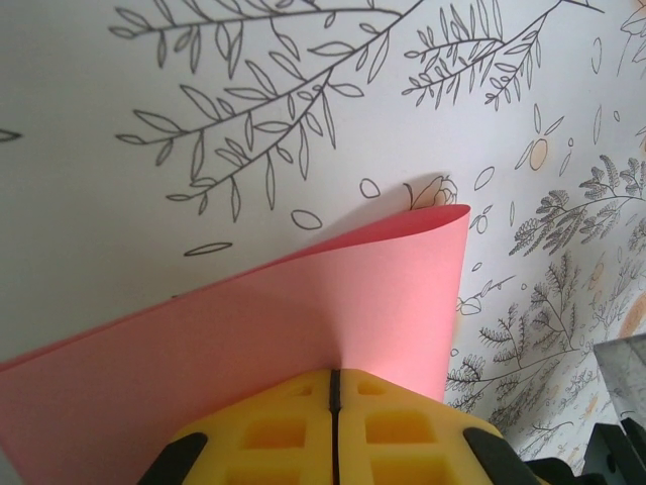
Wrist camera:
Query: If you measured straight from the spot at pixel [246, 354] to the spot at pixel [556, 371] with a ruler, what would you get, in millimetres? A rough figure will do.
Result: About 182 millimetres apart.
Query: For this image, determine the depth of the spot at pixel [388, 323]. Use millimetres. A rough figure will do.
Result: Roughly 94 millimetres from the viewpoint.
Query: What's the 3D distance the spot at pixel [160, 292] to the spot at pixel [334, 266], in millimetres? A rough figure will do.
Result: My estimate is 33 millimetres.
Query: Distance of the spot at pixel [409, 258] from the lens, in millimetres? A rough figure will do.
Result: Somewhere near 89 millimetres.
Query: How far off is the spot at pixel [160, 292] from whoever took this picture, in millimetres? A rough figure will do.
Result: 62 millimetres or so.
